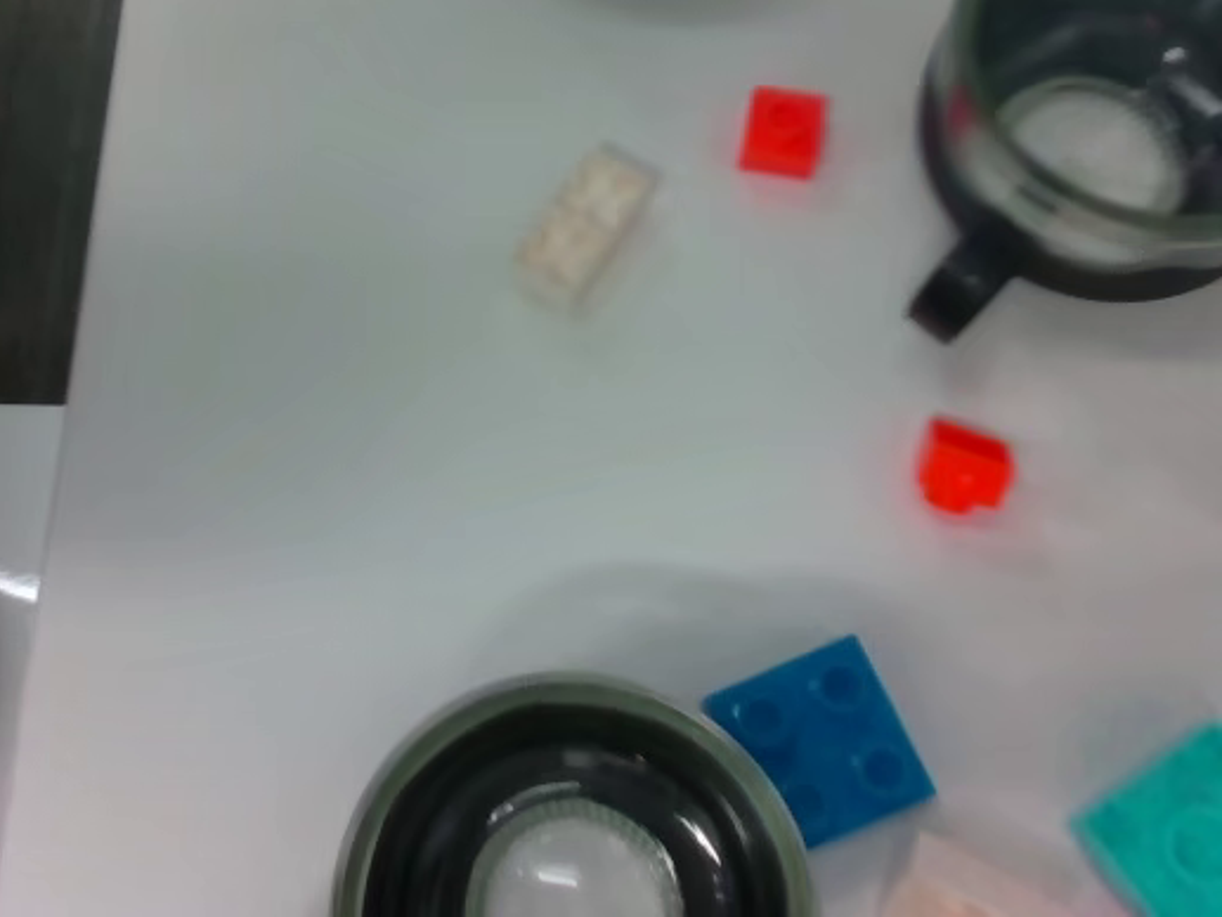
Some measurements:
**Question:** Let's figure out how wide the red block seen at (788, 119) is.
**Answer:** 1.6 centimeters.

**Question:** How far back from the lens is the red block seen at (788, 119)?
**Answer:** 31.4 centimeters.

